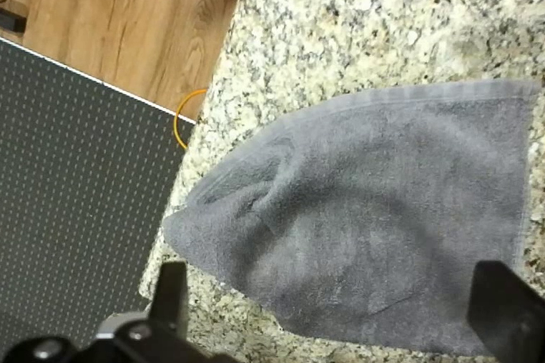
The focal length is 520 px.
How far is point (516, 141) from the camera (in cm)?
53.1
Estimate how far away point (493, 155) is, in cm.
54.1
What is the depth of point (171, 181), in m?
1.55
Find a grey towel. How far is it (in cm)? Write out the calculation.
Pixel: (344, 217)
Edges: (191, 191), (524, 220)
Size in pixels = √((524 − 191)² + (220 − 191)²) = 334 px
Physical size ≈ 36.7 cm
Depth = focal length × physical size ÷ size in pixels = 520 × 36.7 ÷ 334 = 57.1 cm
